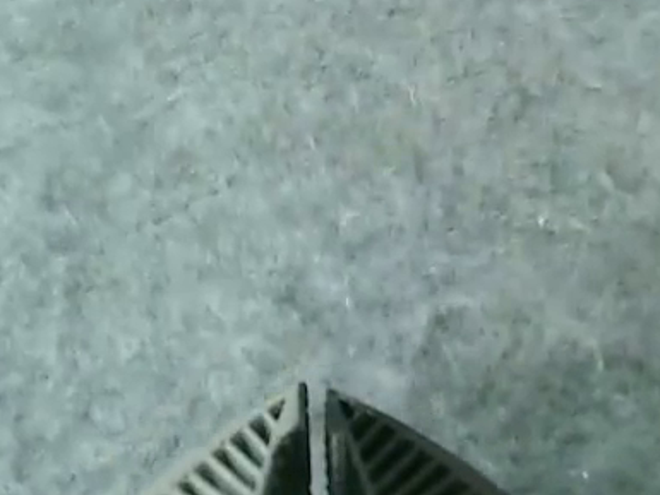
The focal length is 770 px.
Input: Measure the straight-line distance from the spot at pixel (376, 369) to the spot at pixel (587, 69). I need it in m. Digits only.
Output: 0.106
Input: What is the depth value of the spot at pixel (563, 23)? I need it in m. Digits only.
Output: 0.227
Input: Let me check the distance from the spot at pixel (6, 463) to the spot at pixel (511, 65). I need it in m. Digits only.
Output: 0.169
Input: Give me the depth of the spot at pixel (376, 369). I need it in m. Digits only.
Output: 0.182
